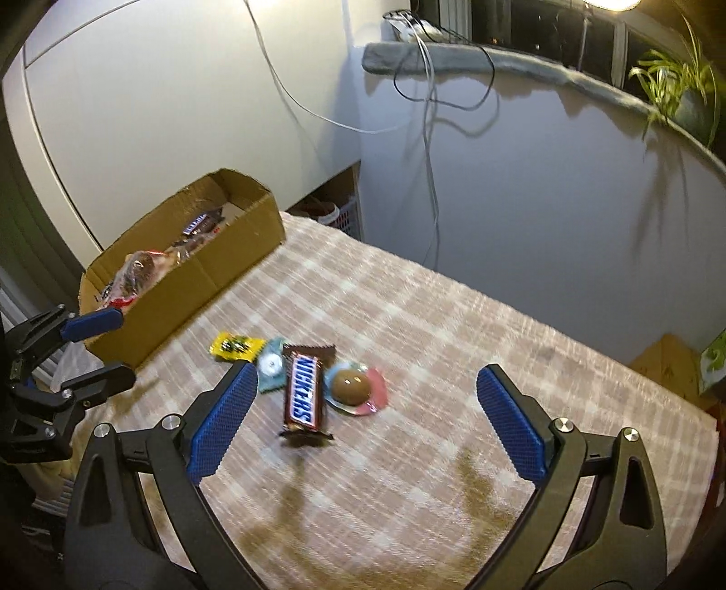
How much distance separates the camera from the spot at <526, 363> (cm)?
18.9
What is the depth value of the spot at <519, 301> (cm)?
68.1
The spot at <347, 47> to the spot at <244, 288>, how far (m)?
0.592
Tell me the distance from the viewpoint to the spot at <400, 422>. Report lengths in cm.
17.5
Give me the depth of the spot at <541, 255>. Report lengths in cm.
55.3
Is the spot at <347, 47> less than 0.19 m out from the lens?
No
